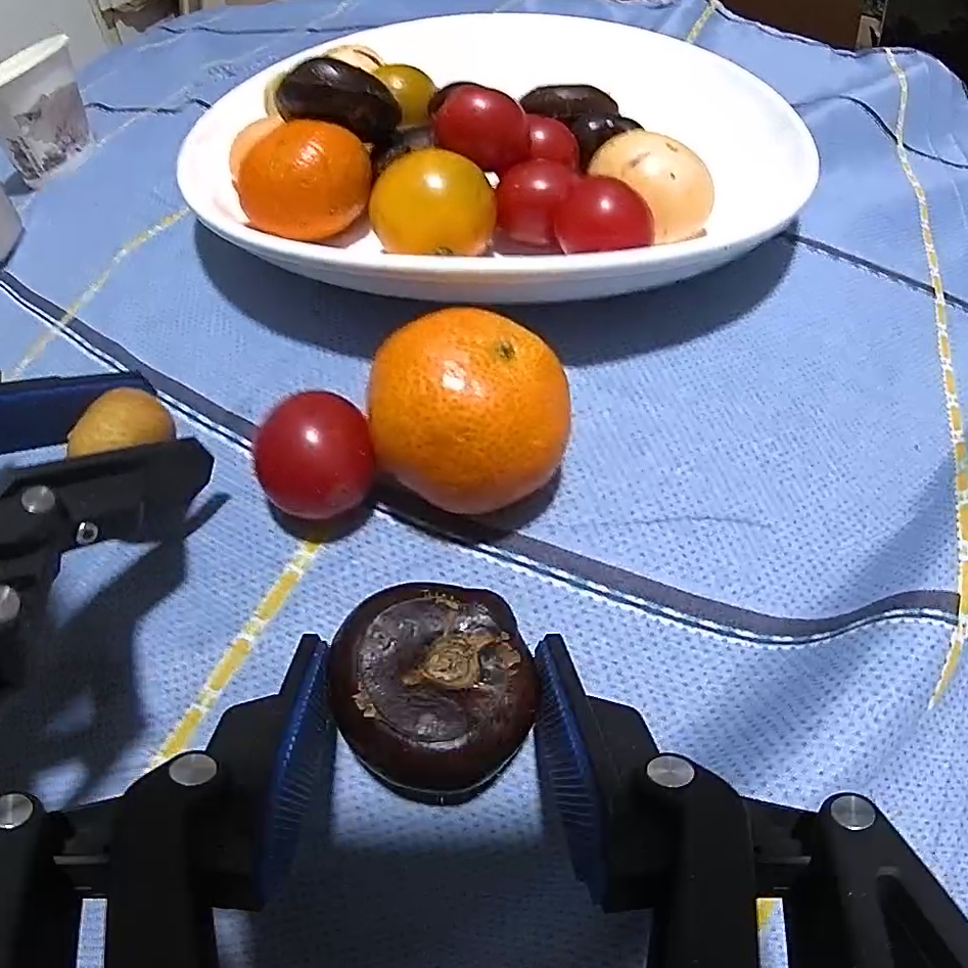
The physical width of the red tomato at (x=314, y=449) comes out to 3cm.
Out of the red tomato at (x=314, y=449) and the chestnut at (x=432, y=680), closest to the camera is the chestnut.
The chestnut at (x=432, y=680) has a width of 4cm.
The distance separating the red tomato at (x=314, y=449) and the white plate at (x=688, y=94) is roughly 26cm.
